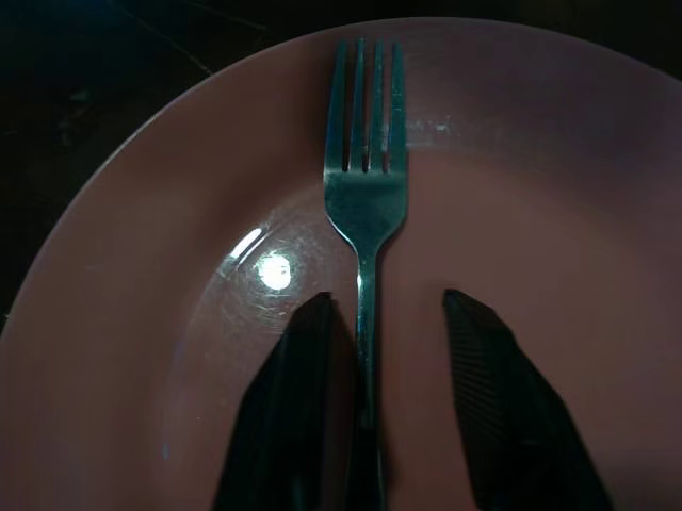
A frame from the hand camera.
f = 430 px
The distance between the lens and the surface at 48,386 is 9.3 centimeters.
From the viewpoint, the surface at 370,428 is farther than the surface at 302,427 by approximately 2.8 centimeters.
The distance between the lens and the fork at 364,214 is 10.9 centimeters.
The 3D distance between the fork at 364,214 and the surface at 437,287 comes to 2.5 centimeters.
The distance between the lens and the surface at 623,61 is 10.2 centimeters.
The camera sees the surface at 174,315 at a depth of 10.6 centimeters.
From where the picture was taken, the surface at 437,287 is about 10.5 centimeters away.
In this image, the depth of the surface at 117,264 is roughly 10.3 centimeters.
